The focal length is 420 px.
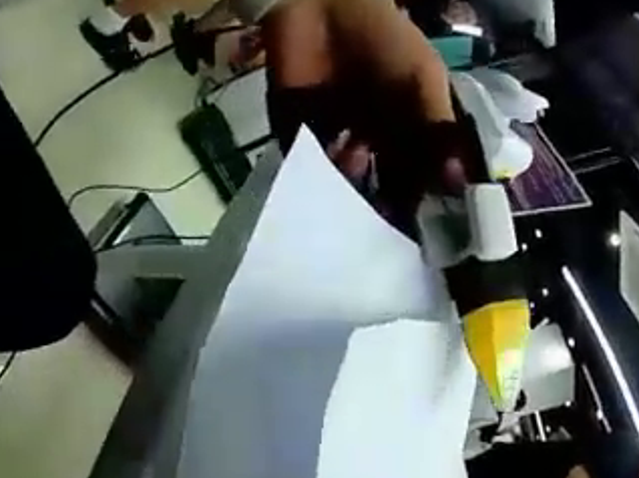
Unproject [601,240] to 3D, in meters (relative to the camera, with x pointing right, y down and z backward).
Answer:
(3.052, -0.137, -3.889)

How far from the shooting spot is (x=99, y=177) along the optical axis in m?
1.188

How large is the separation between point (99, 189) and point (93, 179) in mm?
38

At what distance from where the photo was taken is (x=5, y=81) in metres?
0.890

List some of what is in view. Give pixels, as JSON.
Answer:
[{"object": "pale floor", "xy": [51, 416]}]

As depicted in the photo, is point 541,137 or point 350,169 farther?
point 541,137

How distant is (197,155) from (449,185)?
5.659ft

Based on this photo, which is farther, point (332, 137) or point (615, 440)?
point (615, 440)

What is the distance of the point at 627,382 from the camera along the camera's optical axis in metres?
3.429

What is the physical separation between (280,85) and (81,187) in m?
1.123

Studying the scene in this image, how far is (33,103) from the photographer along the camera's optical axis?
39.03 inches

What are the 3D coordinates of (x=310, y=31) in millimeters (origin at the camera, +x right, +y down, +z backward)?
(-4, -101, -187)

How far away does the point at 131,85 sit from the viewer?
1.476 meters

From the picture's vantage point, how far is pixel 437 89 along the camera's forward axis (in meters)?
0.189

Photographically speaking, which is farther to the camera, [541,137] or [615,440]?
[615,440]

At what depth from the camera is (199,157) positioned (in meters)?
1.776

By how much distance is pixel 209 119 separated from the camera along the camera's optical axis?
173.8cm

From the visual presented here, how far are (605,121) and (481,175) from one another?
2.625 ft
